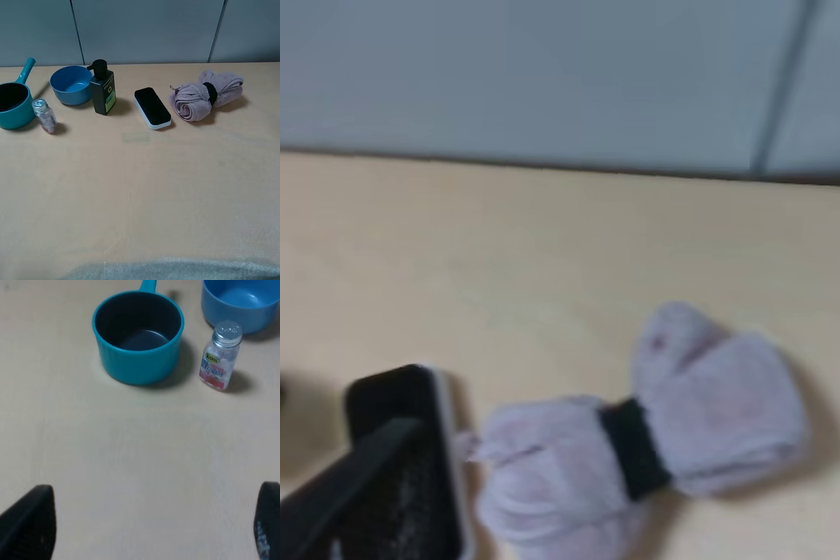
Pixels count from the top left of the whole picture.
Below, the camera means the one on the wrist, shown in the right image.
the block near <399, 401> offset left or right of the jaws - Left 16 centimeters.
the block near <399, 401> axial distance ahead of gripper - 30 centimeters.
